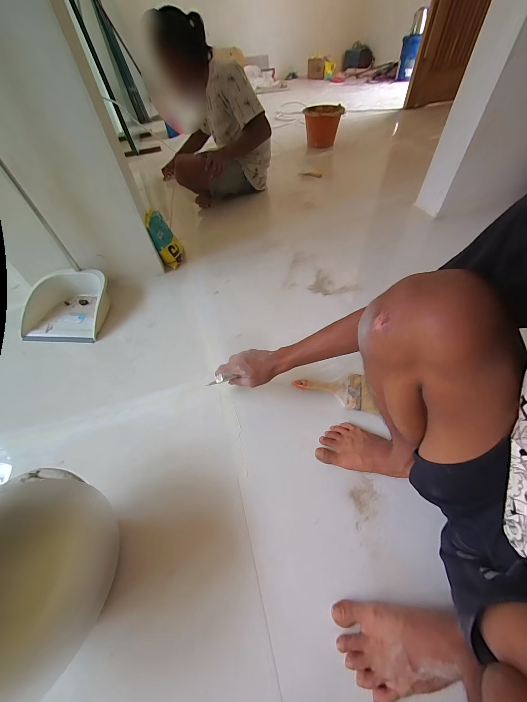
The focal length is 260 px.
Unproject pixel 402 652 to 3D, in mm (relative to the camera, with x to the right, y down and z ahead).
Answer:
(192, 417, 359)

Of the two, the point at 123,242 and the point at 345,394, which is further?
the point at 123,242

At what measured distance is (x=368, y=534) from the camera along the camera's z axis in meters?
0.47

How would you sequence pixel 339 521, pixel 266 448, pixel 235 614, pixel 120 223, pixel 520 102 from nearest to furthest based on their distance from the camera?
pixel 235 614, pixel 339 521, pixel 266 448, pixel 120 223, pixel 520 102

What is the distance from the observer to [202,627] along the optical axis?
410mm

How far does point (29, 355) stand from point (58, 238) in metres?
0.39

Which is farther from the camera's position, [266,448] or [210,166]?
[210,166]

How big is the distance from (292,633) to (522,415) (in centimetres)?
45.7

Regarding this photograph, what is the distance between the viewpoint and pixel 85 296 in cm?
95.7

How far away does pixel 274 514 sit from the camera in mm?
509

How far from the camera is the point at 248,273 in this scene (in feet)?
3.20

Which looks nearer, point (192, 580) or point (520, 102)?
point (192, 580)

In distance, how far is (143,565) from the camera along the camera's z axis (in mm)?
462

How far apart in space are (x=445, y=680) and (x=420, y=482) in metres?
0.25

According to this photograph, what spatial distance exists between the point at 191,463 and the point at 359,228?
1332mm

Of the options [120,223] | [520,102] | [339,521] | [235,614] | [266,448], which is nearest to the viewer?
[235,614]

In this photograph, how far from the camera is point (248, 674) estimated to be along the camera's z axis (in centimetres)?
37.3

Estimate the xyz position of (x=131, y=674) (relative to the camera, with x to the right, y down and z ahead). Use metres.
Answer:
(-0.197, 0.483, 0.388)

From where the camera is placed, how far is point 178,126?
7.131ft

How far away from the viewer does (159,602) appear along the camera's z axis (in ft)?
1.42

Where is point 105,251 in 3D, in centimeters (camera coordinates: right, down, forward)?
(-55.3, -34.7, 90.8)

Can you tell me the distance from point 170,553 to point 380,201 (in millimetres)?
1539

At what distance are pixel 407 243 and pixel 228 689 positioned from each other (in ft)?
5.40
